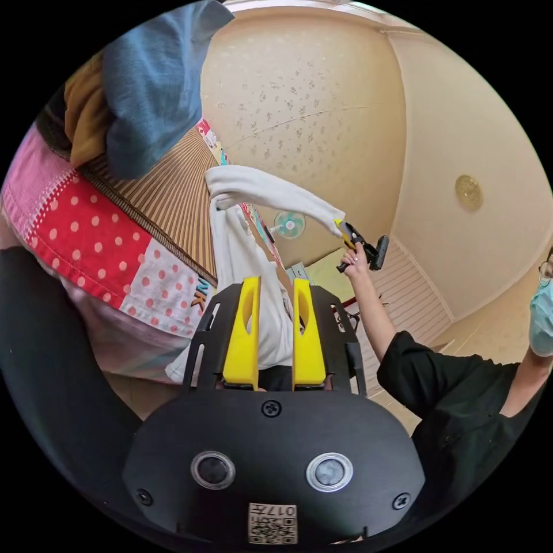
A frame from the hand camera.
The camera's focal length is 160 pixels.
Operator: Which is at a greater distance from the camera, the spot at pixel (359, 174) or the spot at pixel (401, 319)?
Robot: the spot at pixel (401, 319)
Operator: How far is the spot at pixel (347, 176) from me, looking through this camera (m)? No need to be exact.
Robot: around 1.9 m
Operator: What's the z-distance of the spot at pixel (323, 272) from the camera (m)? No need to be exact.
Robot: around 2.9 m
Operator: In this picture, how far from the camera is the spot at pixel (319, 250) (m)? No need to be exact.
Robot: around 3.0 m
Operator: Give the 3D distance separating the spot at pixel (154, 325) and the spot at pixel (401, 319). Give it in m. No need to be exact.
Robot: around 3.4 m
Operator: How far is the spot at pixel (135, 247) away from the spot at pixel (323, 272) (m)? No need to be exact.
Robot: around 3.0 m
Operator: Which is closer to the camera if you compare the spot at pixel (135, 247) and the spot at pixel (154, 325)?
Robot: the spot at pixel (135, 247)
